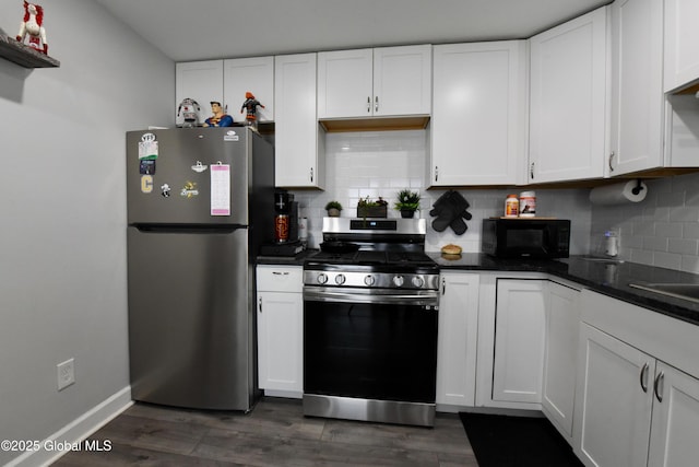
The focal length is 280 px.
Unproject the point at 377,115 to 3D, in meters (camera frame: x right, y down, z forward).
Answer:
(0.20, -0.85, 2.02)

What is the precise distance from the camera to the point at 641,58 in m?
1.39

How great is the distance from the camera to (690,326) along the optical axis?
85 centimetres

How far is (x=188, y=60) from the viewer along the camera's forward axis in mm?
2193

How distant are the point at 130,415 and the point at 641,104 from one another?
335 centimetres

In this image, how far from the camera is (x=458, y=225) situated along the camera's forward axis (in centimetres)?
223

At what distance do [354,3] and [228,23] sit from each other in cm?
81

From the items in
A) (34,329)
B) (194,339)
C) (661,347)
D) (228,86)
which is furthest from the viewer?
(228,86)

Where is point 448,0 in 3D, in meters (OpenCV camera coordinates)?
(0.56, -1.32, 1.60)

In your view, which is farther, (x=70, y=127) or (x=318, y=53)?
(x=318, y=53)

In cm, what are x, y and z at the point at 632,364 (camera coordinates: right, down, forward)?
(105, 49, 105)

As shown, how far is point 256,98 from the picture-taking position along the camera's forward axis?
2135 millimetres

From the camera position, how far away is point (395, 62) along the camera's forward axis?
1.98 metres

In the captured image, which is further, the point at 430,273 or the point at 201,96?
the point at 201,96

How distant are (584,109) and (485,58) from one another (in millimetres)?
708

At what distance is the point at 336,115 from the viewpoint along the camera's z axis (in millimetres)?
2053

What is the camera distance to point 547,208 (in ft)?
7.24

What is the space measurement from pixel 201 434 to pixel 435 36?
2879 millimetres

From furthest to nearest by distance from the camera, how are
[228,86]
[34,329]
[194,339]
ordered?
[228,86] > [194,339] > [34,329]

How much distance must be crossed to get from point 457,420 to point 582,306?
1009mm

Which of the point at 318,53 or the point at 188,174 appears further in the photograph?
the point at 318,53

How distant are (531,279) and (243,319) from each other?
1.75m

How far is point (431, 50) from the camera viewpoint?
1969 millimetres
